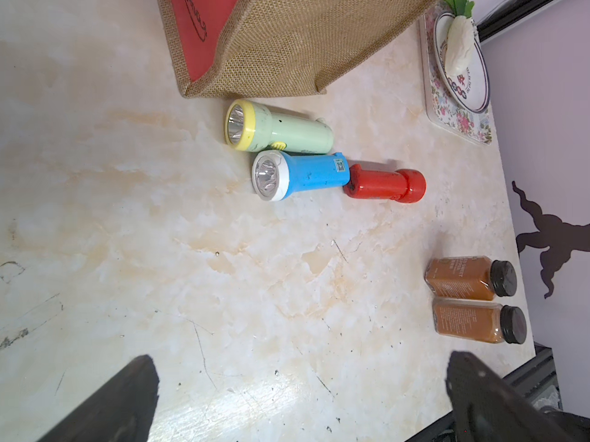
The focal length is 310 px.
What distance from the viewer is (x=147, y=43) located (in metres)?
0.274

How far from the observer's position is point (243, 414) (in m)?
0.288

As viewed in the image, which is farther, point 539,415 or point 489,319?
point 489,319

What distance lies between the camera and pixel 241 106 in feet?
0.912

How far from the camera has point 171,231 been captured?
0.269 metres

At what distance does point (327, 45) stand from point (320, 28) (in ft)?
0.124

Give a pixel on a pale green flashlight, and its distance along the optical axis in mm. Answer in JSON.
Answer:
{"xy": [279, 127], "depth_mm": 302}

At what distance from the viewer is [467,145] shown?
0.607 meters

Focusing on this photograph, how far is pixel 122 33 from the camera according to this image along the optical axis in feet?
0.863

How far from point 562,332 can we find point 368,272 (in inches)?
23.27

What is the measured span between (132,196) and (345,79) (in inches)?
12.40

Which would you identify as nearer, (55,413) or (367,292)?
(55,413)

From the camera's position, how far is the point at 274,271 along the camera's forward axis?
0.323 metres

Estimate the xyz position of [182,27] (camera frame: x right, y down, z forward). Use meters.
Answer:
(-0.108, -0.174, 0.283)

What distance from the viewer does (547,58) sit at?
2.222ft

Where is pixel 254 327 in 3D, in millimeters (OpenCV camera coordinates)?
(-38, 96, 303)

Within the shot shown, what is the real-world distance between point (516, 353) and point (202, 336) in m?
0.628

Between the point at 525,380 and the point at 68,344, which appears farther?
the point at 525,380
